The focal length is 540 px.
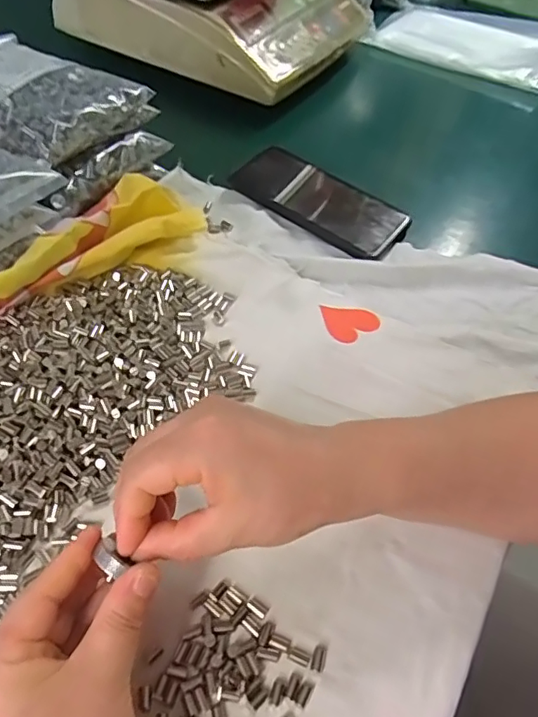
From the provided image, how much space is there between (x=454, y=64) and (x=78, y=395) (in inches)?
27.33

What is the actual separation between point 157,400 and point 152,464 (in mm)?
131

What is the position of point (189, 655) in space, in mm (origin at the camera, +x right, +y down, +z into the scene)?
(-40, 152, 264)

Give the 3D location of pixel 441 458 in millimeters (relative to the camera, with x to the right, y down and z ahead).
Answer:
(82, 49, 266)

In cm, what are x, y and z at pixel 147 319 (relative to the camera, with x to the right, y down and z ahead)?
(-9.2, -2.9, 39.8)

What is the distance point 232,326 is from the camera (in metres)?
0.417

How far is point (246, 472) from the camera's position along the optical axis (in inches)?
9.06

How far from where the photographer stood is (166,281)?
42.5 cm

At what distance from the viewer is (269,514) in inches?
9.17

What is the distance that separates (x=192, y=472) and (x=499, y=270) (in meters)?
0.365

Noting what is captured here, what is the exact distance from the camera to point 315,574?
30.4 cm

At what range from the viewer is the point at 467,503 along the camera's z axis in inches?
10.70

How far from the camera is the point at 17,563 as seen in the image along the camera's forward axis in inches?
11.08

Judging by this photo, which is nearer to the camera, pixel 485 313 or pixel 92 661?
pixel 92 661

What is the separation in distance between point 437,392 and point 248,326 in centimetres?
14.6

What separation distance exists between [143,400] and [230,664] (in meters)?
0.168

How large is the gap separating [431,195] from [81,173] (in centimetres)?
35.2

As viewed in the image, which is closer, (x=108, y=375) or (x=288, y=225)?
(x=108, y=375)

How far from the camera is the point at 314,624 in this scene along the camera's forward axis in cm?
28.5

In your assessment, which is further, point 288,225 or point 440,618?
point 288,225

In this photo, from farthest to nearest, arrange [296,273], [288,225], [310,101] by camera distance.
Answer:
[310,101], [288,225], [296,273]

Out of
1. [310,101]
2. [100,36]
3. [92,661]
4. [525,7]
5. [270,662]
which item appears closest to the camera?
[92,661]

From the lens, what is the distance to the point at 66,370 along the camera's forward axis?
1.145 feet
